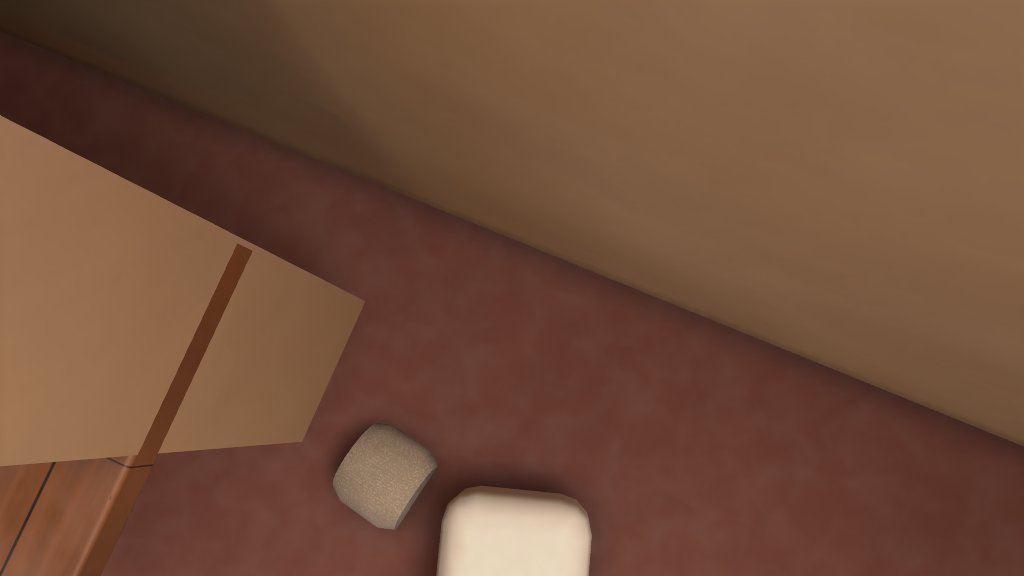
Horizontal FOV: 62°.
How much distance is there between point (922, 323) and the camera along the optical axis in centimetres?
70.7

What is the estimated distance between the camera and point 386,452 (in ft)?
3.57

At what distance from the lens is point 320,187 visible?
1202 millimetres

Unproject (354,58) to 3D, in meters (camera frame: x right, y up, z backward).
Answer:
(-0.121, 0.176, -0.654)

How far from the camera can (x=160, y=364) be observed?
0.62 metres

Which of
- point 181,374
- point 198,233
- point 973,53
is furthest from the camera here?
point 181,374

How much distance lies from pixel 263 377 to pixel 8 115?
76.5cm

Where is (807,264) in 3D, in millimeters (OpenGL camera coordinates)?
(236, 19, -680)

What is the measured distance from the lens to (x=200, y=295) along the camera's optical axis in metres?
0.63

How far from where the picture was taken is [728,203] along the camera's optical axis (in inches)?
24.14

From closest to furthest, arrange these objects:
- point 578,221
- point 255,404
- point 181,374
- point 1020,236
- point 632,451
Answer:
point 1020,236
point 181,374
point 255,404
point 578,221
point 632,451

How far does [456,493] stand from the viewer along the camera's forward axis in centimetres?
112.0

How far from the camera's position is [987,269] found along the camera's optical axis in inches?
20.65

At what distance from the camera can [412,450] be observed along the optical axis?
110.3 centimetres

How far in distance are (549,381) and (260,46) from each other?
0.58 meters

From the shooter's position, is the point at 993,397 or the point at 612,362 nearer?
the point at 993,397

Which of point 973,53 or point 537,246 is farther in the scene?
point 537,246

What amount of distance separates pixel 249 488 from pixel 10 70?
0.73 metres

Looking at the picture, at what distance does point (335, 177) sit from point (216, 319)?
22.01 inches

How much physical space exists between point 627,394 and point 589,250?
0.22 meters

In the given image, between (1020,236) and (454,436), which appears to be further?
(454,436)

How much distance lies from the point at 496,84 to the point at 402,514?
685mm

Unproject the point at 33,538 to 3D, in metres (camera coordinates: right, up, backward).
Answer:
(-0.355, -0.186, -0.632)
